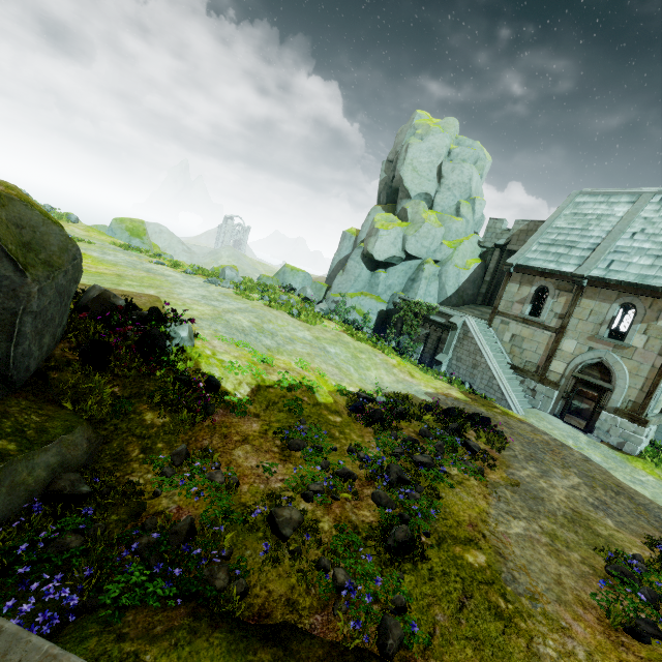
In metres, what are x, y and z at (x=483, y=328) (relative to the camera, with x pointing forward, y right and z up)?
(20.52, 9.46, 0.16)

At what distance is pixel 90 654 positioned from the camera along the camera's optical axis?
3320 mm

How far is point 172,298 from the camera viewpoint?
14.5m

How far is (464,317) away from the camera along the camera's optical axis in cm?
1986

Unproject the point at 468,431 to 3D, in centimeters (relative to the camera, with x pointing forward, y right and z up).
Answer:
(1262, 522, -384)

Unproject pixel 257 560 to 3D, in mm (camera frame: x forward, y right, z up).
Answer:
(5102, -1140, -3531)

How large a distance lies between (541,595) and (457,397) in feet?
36.1

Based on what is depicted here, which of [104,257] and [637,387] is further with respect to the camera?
[104,257]

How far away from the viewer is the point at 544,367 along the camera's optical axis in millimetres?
18344

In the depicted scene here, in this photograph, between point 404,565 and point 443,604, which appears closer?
point 443,604

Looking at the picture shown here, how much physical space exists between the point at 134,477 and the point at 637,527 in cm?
1334

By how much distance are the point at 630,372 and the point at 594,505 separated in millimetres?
8877

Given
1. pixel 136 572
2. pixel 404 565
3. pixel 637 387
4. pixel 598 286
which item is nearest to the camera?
pixel 136 572

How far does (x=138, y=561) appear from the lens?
4.57 metres

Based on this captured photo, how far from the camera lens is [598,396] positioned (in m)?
16.4

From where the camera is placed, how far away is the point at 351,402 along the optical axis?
38.5 feet

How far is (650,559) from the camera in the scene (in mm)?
7730

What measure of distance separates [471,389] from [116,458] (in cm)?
1657

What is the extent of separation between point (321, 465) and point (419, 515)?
236 cm

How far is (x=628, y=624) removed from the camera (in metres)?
5.62

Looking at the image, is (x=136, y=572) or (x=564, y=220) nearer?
(x=136, y=572)

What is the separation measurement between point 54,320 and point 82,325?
4.95 feet

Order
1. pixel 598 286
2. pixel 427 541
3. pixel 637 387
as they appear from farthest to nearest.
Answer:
pixel 598 286
pixel 637 387
pixel 427 541
